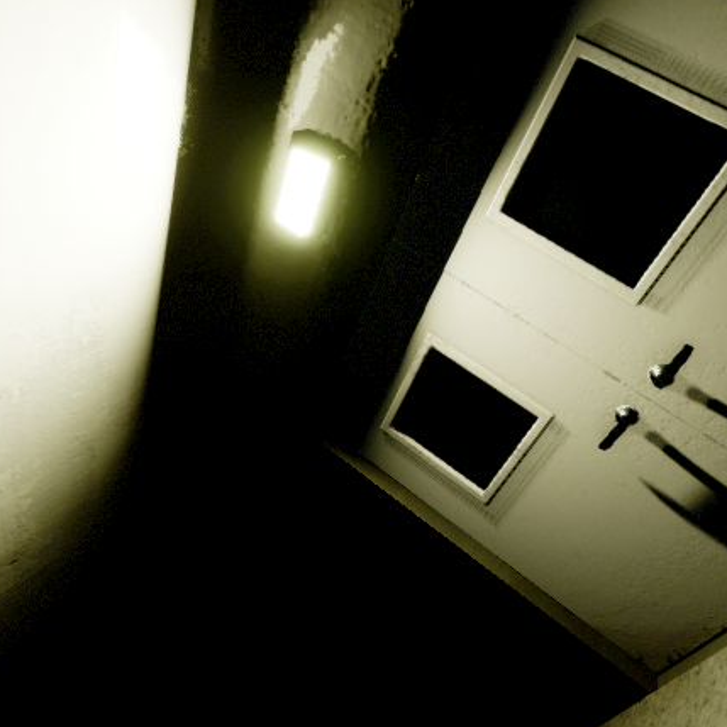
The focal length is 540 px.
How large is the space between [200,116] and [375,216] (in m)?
0.97

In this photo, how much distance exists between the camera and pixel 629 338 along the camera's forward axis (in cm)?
234

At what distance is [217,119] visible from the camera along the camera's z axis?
2.71 metres

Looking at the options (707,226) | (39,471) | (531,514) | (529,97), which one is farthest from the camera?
(39,471)

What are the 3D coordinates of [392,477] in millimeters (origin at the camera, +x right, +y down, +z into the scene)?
(205, 715, 3607)

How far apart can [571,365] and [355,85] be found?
1.66 meters

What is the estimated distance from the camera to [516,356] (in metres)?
2.70

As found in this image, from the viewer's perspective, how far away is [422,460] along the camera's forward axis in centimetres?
336

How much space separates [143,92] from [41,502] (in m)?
2.55

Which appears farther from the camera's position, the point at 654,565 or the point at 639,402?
the point at 654,565

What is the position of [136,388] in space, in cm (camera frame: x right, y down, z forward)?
(-142, 14, 364)

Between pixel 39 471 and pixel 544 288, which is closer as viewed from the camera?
pixel 544 288

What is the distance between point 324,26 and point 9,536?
336 centimetres

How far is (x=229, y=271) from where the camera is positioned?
11.1 feet

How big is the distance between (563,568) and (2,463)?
309 cm

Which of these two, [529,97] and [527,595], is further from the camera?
[527,595]

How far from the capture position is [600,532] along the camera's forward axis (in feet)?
9.57

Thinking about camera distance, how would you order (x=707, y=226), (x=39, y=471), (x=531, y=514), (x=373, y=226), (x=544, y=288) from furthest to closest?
(x=39, y=471) → (x=531, y=514) → (x=373, y=226) → (x=544, y=288) → (x=707, y=226)

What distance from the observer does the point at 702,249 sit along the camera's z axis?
6.60 feet

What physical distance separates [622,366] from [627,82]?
1.23m

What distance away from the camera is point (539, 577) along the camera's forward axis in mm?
3304

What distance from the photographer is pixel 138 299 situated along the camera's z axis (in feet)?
10.2

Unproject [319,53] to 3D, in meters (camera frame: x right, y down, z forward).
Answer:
(-0.20, -1.44, 2.40)
